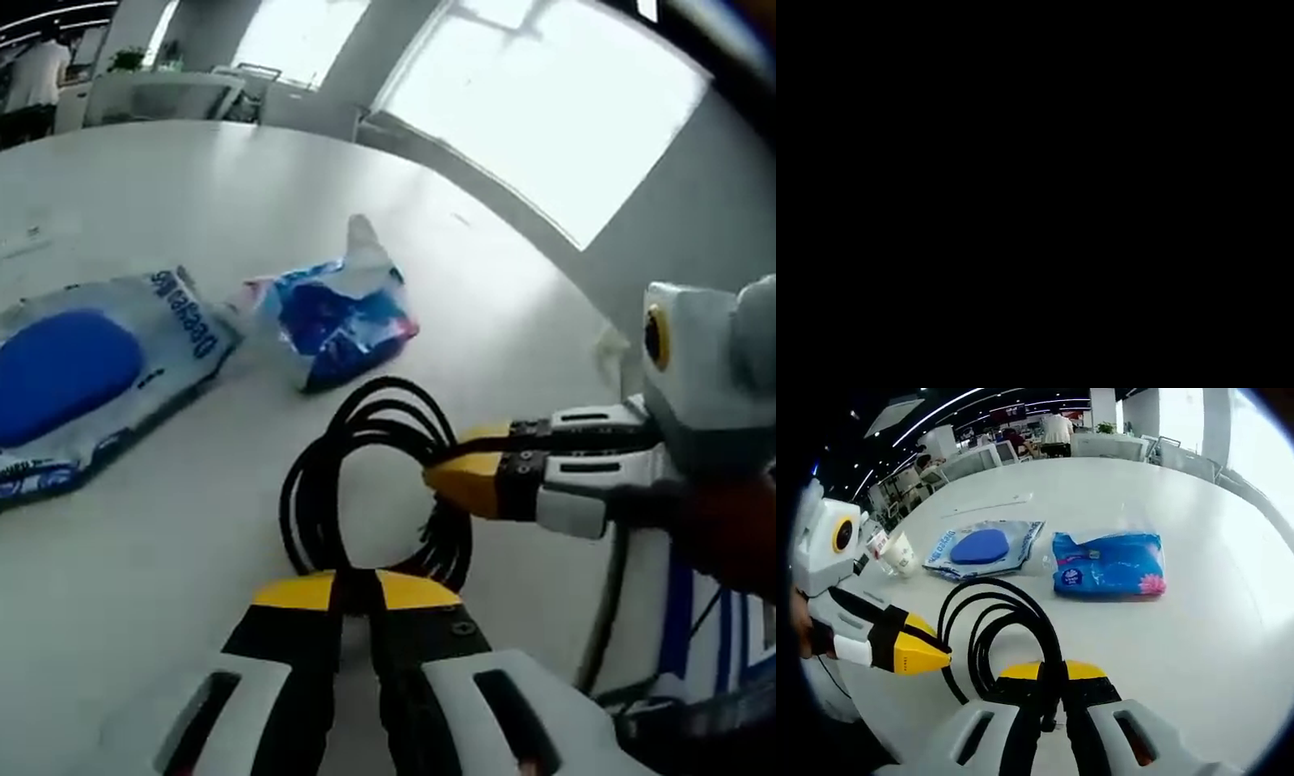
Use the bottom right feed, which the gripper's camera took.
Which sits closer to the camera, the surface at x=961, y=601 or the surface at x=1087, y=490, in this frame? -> surface at x=961, y=601
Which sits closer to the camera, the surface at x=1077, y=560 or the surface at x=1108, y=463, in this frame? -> surface at x=1077, y=560
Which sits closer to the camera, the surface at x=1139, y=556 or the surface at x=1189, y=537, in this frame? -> surface at x=1139, y=556
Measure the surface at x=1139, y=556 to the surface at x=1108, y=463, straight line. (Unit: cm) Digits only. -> 68.9
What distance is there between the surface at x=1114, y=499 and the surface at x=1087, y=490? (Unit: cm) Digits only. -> 8.3
